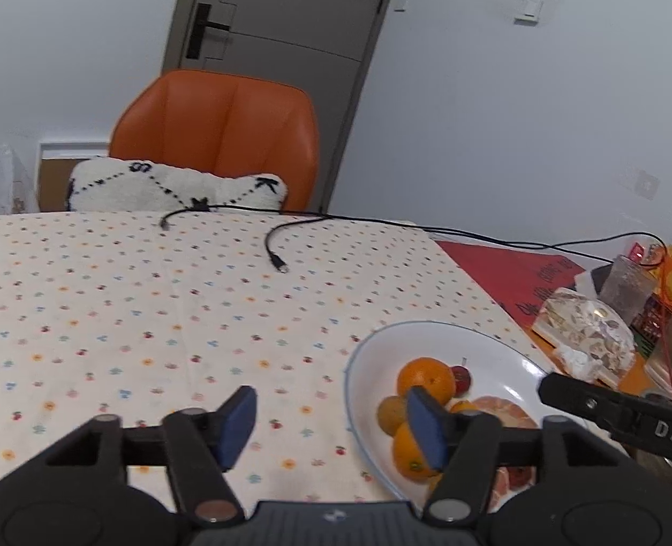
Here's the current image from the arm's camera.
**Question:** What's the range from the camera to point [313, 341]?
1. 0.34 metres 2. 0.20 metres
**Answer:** 1. 0.34 metres

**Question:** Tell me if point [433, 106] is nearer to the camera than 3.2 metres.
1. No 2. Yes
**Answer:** 2. Yes

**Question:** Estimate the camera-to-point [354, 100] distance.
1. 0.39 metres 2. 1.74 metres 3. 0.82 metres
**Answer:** 2. 1.74 metres

